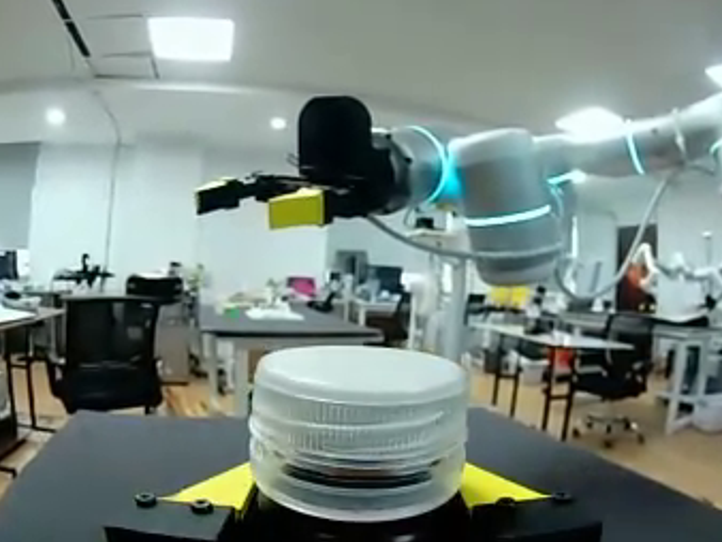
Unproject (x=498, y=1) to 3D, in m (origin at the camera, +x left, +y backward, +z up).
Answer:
(-0.685, -1.868, 1.330)

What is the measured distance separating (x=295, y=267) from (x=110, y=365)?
8.090 ft

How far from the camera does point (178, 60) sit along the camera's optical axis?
7.922ft

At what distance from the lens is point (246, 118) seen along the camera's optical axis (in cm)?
323.3

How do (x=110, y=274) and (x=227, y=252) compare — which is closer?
(x=110, y=274)

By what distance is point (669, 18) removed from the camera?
1.665m

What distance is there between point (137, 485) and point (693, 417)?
3955mm

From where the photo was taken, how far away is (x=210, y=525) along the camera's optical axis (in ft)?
0.234

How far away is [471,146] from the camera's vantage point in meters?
0.462

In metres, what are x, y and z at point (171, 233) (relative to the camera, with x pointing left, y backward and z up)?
(1.591, -3.585, 0.324)

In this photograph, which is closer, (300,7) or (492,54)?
(300,7)

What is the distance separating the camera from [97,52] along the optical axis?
216.0cm

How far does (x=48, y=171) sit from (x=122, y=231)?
0.917 metres

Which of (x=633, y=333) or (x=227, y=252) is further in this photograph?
(x=227, y=252)

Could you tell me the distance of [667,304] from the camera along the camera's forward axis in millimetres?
3897

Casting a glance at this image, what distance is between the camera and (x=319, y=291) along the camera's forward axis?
161.09 inches

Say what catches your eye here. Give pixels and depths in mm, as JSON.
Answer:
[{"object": "ribbed white cap", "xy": [355, 434], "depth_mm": 69}]
